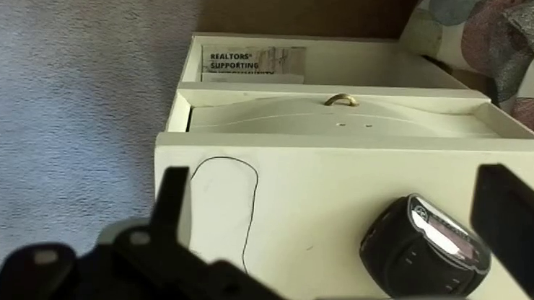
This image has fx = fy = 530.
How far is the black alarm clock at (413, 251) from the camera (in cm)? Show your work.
Real size ≈ 12.4 cm
Edge pixels: (373, 223), (470, 292)
Size in the image = sqrt((470 - 373)^2 + (292 - 223)^2) = 119 px
Depth = focal length * real size / size in the image = 530 * 12.4 / 119 = 55.2 cm
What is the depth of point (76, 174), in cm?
132.5
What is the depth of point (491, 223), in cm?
14.9
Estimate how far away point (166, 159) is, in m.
0.566
